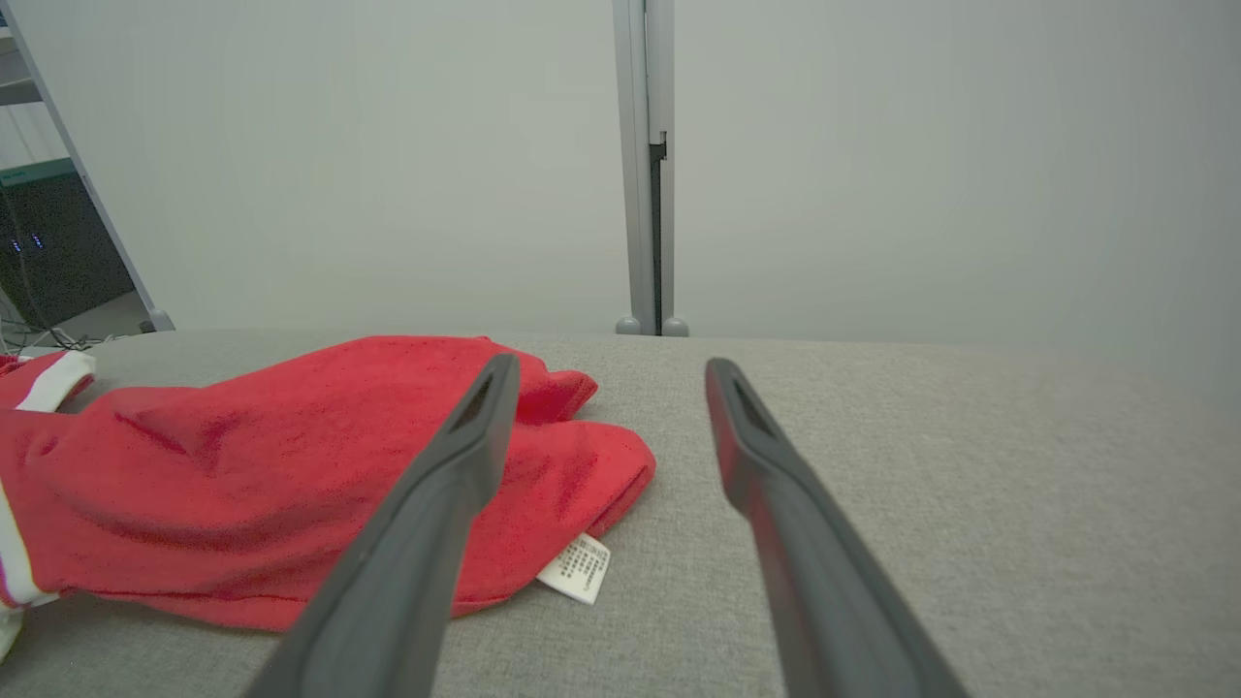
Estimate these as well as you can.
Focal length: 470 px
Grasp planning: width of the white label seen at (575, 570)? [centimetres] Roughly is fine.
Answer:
I'd say 2 cm.
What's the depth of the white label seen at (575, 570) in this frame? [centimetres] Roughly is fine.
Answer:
Roughly 21 cm.
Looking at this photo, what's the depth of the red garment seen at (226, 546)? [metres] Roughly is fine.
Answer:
I'd estimate 0.19 m.
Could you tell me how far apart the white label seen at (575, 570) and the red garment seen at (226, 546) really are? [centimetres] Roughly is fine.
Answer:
My estimate is 15 cm.
